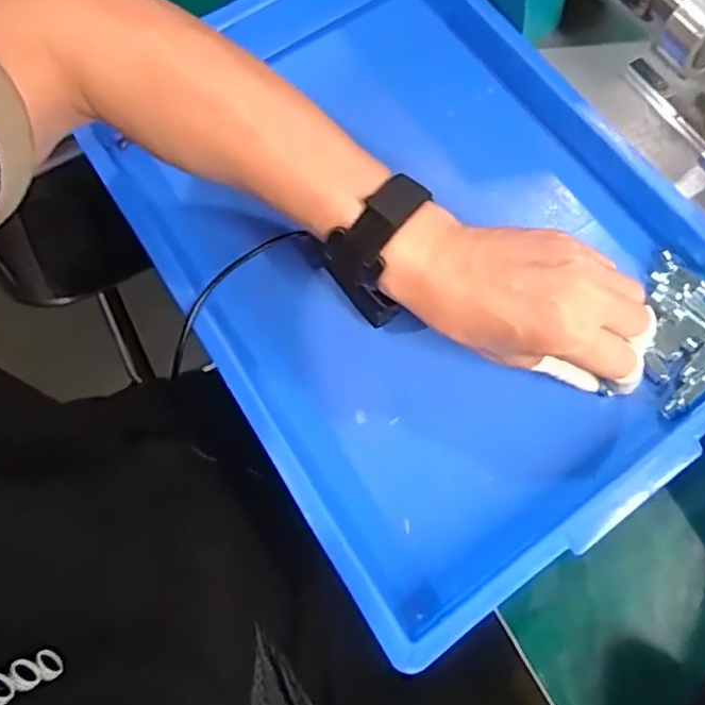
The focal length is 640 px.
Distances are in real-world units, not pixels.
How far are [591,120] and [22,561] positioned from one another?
382 millimetres

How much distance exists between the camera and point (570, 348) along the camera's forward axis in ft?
1.03

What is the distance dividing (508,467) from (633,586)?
94mm

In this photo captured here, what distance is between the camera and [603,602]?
1.166ft

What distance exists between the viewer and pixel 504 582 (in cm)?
32.6

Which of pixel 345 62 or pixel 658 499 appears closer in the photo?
pixel 658 499

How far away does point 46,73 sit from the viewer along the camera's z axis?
0.32 meters

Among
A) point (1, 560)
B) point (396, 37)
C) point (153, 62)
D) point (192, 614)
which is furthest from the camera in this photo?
point (396, 37)

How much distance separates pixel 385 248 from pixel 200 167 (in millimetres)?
111

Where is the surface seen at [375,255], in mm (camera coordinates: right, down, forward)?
(15, -52, 336)

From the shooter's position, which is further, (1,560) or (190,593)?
(190,593)

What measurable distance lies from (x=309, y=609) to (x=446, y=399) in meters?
0.25

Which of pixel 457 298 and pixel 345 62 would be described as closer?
pixel 457 298

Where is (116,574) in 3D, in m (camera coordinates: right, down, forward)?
(-0.101, 0.097, 0.326)

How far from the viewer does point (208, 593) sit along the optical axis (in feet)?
1.27

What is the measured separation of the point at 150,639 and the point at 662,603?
0.857ft

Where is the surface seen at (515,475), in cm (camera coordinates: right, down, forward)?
(9.9, 7.1, 37.8)

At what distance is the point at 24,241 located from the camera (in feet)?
2.81

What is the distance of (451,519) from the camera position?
0.38 metres

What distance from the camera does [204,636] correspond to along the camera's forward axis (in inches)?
14.41

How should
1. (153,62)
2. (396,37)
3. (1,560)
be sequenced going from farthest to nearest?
(396,37) → (153,62) → (1,560)

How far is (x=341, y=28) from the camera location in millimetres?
493

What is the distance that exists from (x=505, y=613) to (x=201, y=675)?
0.16 m
